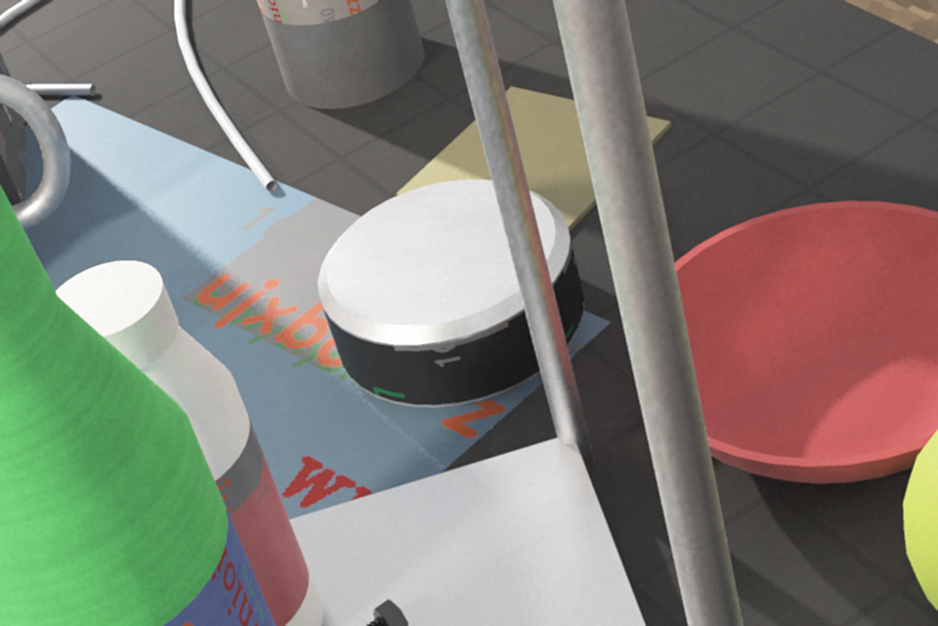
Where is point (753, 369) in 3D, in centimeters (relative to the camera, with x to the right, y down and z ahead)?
(8.9, 1.8, 58.9)

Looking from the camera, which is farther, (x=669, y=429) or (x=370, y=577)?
(x=370, y=577)

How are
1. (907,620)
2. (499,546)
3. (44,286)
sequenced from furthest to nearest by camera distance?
(499,546) → (907,620) → (44,286)

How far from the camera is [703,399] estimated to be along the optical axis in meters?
0.575

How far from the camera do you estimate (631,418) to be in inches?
23.20

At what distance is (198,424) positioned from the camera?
0.469 m

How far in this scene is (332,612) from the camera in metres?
0.534

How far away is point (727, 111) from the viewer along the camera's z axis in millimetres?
708

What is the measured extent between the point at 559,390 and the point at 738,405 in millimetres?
61

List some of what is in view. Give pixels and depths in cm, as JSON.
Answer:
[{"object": "bowl", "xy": [817, 339], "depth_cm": 59.3}]

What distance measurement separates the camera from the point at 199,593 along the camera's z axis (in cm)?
38.6

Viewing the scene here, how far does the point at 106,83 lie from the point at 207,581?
0.480 metres

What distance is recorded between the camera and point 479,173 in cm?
70.8

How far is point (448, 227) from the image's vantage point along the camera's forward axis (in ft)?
2.061

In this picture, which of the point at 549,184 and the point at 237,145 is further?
the point at 237,145

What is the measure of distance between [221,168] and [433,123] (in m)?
0.087

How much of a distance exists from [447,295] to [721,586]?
11.46 inches

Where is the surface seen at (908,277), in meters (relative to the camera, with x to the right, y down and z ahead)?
(0.138, -0.011, 0.592)
